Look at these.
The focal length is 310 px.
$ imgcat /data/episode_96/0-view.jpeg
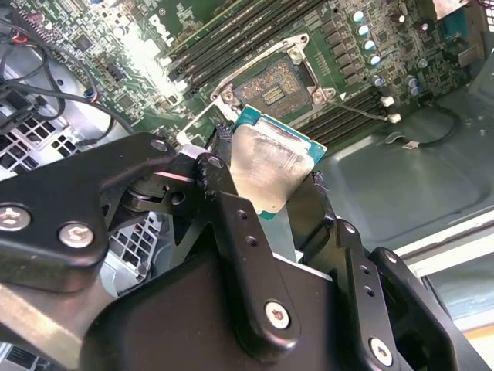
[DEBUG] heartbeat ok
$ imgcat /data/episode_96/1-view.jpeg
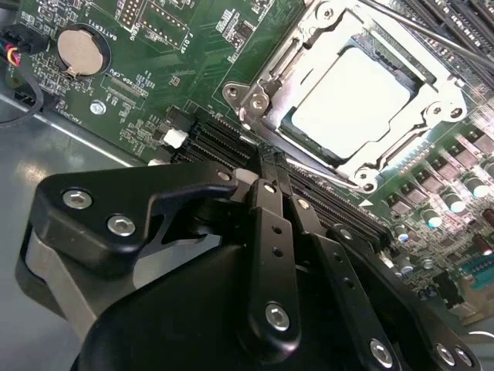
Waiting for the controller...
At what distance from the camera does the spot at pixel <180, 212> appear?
4.2 in or so.

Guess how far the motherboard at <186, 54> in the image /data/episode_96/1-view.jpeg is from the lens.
It's about 5.5 in away.

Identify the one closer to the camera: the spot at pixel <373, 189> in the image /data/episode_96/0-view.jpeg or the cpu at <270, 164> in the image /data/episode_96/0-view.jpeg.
That's the cpu at <270, 164> in the image /data/episode_96/0-view.jpeg.

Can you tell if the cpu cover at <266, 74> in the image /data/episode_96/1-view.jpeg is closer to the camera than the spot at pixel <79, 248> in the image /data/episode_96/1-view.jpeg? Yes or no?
no

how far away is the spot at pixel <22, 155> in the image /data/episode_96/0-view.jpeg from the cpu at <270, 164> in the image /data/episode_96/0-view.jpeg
They're about 9.5 in apart.

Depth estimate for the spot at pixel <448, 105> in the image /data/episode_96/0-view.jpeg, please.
About 10.9 in.

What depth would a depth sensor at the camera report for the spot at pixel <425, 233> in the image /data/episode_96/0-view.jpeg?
Approximately 7.9 in.

